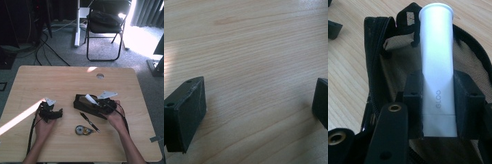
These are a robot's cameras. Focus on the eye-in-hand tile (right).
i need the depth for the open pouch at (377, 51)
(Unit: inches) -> Around 4.8 in
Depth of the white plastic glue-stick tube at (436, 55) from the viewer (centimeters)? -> Around 11.1 cm
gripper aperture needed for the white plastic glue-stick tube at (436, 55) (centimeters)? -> Around 2.1 cm
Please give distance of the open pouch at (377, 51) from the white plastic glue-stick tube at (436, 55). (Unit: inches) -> Around 1.8 in
